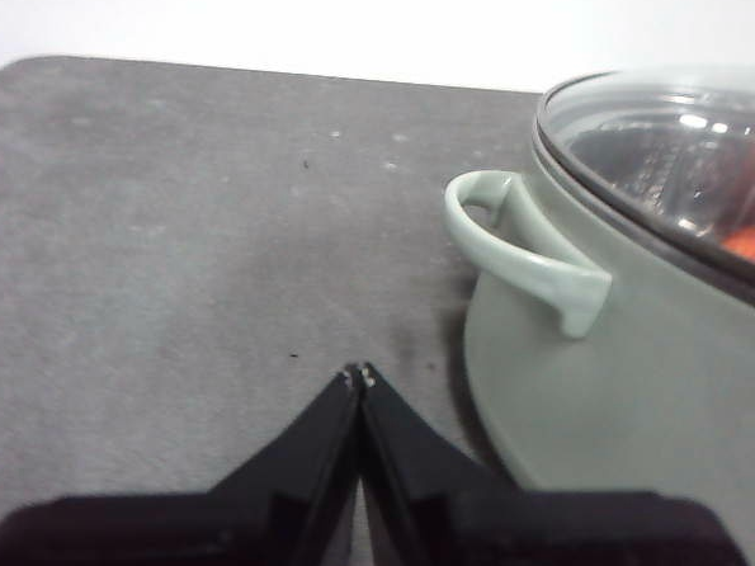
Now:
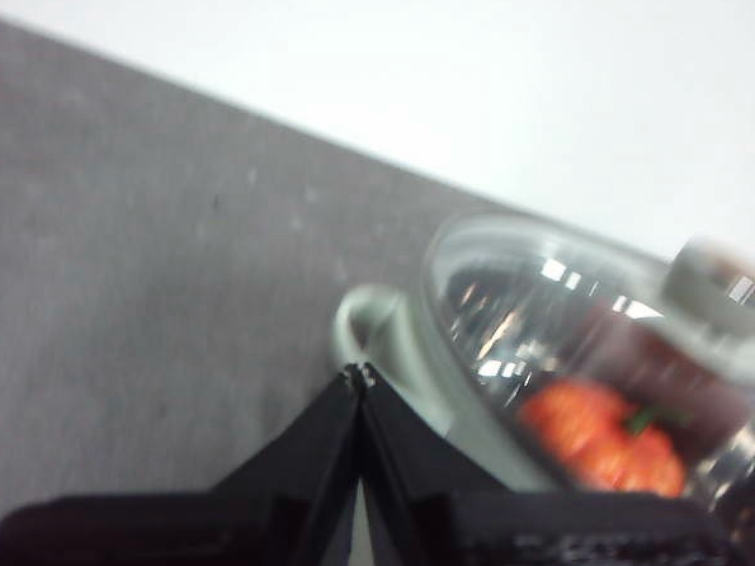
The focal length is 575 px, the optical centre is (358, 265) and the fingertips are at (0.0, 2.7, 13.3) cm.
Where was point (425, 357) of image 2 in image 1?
[562, 217]
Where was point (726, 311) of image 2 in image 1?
out of view
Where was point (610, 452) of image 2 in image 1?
out of view
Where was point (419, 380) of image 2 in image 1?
[562, 242]
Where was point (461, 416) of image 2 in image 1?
[624, 269]
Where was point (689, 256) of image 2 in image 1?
out of view
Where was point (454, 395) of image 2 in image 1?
[611, 247]
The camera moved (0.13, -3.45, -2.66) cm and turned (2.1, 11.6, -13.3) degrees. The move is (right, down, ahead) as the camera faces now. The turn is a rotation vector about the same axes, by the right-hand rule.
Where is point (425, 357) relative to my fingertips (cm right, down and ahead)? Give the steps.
Match in image 1: (562, 217)
Lens distortion: small
Without the rotation = (562, 217) rotated by (-2.1, -11.6, 13.3) degrees = (442, 273)
Shift in y = 273 − 357 = -84 px
Pixels from centre = 273 − 265 = 8 px
Depth = (focal length × move down − pixels from centre × move ahead) / shift = (575 × (-3.45) − 8 × (-2.66)) / (-84) = (-1983.75 − (-21.28)) / (-84) = -1962.47 / (-84) = 23.4 cm
Right of the camera = (x − centre x) × depth / focal length = (425 − 358) × 23.4 / 575 = 2.7 cm
Down from the camera = (y − centre y) × depth / focal length = (357 − 265) × 23.4 / 575 = 3.7 cm
From the fingertips = (right, down, depth) − fingertips = (2.7, 3.7, 23.4) − (0.0, 2.7, 13.3) = (2.7, 1.0, 10.1) cm
Between the fingers? no
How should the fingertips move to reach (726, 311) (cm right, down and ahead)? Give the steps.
Match in image 1: out of view, so can't triangulate
Depth by eye ≈ 22.9 cm
Right of the camera ≈ 14.5 cm
Down from the camera ≈ 1.8 cm
From the fingertips = (right, down, depth) − fingertips = (14.5, 1.8, 22.9) − (0.0, 2.7, 13.3) = (14.5, -0.9, 9.6) cm
Between the fingers? no
